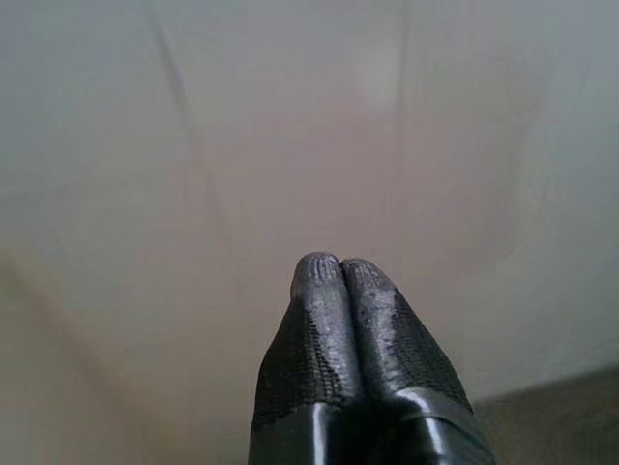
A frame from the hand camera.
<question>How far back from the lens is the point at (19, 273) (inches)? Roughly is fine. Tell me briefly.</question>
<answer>Looking through the camera, the point at (19, 273) is about 16 inches away.</answer>
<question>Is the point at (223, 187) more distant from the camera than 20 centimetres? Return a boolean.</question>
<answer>true</answer>
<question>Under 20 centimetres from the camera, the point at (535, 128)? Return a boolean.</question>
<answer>false</answer>
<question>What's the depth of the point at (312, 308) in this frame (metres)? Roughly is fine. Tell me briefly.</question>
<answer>Measured from the camera, the point at (312, 308) is 0.07 metres away.</answer>
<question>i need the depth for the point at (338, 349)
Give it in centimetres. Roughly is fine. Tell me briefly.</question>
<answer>The camera is separated from the point at (338, 349) by 6 centimetres.</answer>
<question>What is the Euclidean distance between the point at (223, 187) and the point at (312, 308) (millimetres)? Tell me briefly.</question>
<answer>The real-world distance between the point at (223, 187) and the point at (312, 308) is approximately 339 millimetres.</answer>
